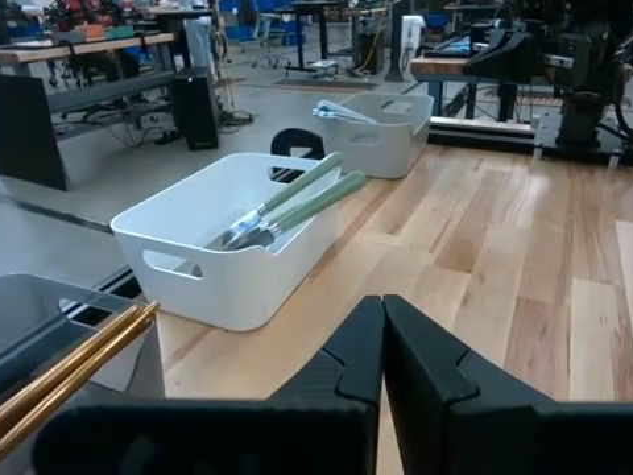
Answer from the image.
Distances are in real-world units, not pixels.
The point at x=232, y=368 and the point at x=195, y=165 are 3.2 meters apart.
Of the point at x=232, y=368 and the point at x=195, y=165, the one with the larger depth is the point at x=195, y=165.
The depth of the point at x=497, y=277 is 0.4 meters.
From the camera's viewpoint, the closer of the point at x=206, y=114 and the point at x=611, y=260 is the point at x=611, y=260.
From the camera's viewpoint, the closer of the point at x=249, y=33 and the point at x=33, y=83 is the point at x=33, y=83.
